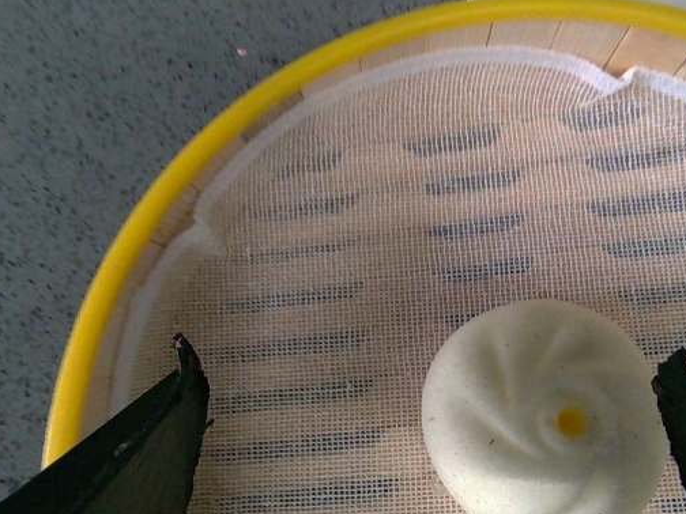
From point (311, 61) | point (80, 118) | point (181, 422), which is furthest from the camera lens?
point (80, 118)

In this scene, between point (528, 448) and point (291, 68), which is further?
point (291, 68)

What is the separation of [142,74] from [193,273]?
4.35 inches

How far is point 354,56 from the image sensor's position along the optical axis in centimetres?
13.4

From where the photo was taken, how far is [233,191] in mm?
146

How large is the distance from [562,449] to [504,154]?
0.088 meters

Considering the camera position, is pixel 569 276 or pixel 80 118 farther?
pixel 80 118

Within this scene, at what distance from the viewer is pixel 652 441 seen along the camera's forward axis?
0.099 meters

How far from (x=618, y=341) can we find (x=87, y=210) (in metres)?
0.182

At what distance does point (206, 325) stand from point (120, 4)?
0.154 m

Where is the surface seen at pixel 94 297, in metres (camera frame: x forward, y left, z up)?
(0.126, 0.056, -0.009)

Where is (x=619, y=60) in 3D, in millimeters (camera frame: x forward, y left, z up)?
(140, -73, 52)

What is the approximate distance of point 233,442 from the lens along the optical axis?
0.146 meters

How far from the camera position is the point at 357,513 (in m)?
0.139

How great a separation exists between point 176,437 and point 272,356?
0.065 meters

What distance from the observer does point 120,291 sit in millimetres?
128

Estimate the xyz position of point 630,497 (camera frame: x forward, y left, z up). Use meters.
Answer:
(0.096, -0.054, -0.045)

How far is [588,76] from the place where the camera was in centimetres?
14.5

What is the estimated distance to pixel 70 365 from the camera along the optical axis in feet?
0.401

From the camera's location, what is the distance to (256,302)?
0.154 m

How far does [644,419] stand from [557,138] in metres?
0.086

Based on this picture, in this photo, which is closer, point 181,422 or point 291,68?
point 181,422

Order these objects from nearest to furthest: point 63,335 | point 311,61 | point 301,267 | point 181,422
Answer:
point 181,422 < point 311,61 < point 301,267 < point 63,335
